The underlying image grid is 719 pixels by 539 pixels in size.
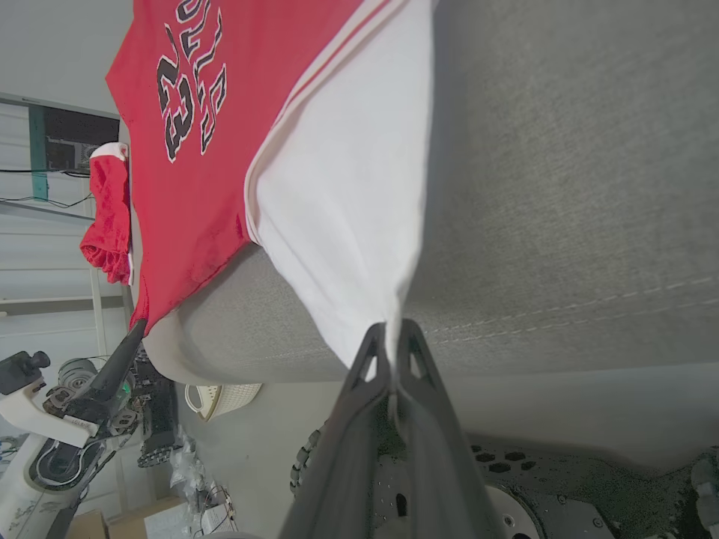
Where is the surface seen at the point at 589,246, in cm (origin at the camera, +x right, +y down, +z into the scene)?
(6.3, -0.6, 9.7)

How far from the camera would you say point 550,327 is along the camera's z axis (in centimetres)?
11.2

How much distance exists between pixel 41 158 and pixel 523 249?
1.951 metres

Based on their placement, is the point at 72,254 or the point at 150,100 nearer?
the point at 150,100

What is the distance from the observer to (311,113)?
0.148m

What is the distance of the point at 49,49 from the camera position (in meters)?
0.829

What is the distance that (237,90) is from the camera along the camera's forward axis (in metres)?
0.212

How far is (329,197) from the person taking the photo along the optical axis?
14.2cm

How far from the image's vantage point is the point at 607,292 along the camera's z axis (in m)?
0.097

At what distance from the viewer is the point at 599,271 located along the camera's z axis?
97mm

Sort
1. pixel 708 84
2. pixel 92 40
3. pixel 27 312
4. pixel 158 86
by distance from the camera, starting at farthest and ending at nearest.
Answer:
pixel 27 312 > pixel 92 40 > pixel 158 86 > pixel 708 84

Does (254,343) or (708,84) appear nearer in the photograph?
(708,84)

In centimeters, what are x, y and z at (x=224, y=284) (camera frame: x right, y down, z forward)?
(-10.5, 1.2, 29.5)

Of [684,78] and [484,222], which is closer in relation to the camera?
[684,78]

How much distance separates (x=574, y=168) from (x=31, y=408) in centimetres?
46.6

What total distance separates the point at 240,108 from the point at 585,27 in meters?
0.168

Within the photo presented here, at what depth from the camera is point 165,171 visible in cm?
33.2

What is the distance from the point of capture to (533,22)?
0.352 feet

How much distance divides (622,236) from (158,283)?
0.373m

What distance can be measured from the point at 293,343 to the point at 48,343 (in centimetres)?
283.2

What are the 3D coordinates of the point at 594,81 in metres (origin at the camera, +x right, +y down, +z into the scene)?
(0.061, -0.049, 0.095)

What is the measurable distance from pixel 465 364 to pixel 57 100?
122.2cm

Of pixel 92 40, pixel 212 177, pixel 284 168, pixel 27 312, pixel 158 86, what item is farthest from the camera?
pixel 27 312
